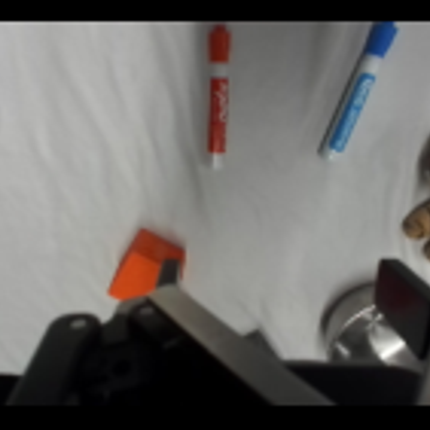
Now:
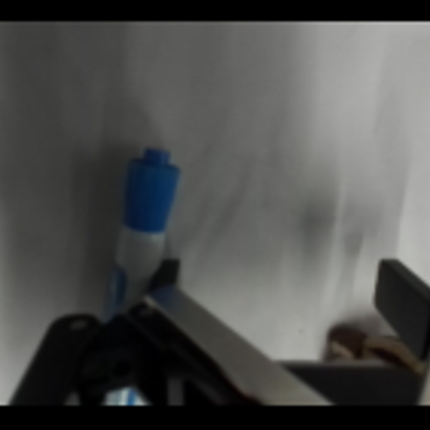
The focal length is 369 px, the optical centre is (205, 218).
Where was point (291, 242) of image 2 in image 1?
[414, 74]
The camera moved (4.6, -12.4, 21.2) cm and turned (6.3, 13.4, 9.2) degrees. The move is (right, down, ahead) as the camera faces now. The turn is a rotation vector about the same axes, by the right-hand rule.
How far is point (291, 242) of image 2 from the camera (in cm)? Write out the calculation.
Match in image 1: (414, 74)
Lens distortion: small
Corrected for the turn = (414, 74) rotated by (-6.3, -13.4, -9.2) degrees = (288, 108)
Parallax in y = 108 - 242 = -134 px
Pixels from centre = 108 - 218 = -110 px
Depth = (focal length * move down - pixels from centre * move ahead) / parallax = (369 * (-12.4) - (-110) * 21.2) / (-134) = (-4575.6 - (-2332)) / (-134) = -2243.6 / (-134) = 16.7 cm
